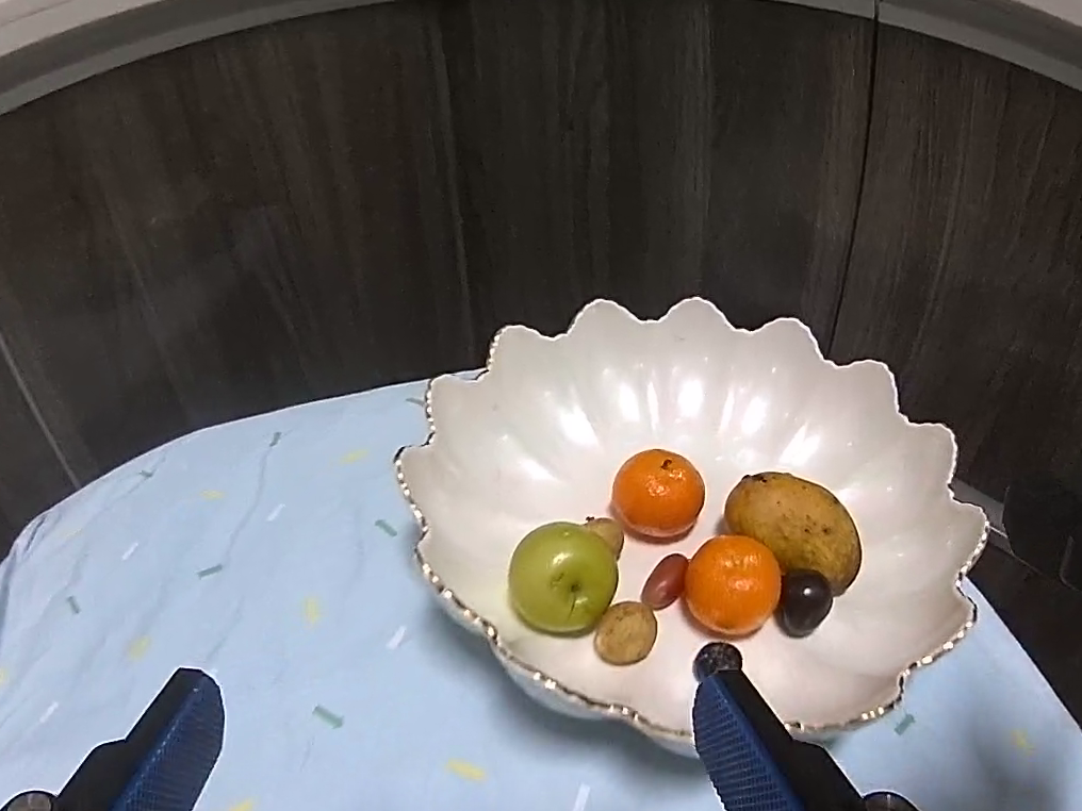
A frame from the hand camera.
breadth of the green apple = 0.048 meters
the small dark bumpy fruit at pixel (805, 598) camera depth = 0.267 meters
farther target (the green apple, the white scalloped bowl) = The white scalloped bowl
